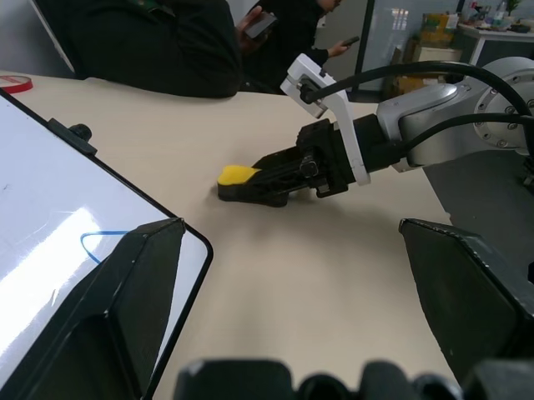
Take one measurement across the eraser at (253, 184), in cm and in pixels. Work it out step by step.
True size ≈ 3.5 cm
Opposite edges: (251, 202), (255, 168)
Size in pixels = √((255 − 251)² + (202 − 168)²) = 34 px
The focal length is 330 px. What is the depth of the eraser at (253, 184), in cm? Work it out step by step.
Distance = focal length × true size / size in pixels = 330 × 3.5 / 34 = 34.0 cm
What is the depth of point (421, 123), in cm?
25.5
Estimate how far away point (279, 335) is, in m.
0.22
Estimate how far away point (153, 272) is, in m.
0.08
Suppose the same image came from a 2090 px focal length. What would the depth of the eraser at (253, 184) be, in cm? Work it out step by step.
Distance = focal length × true size / size in pixels = 2090 × 3.5 / 34 = 215.1 cm
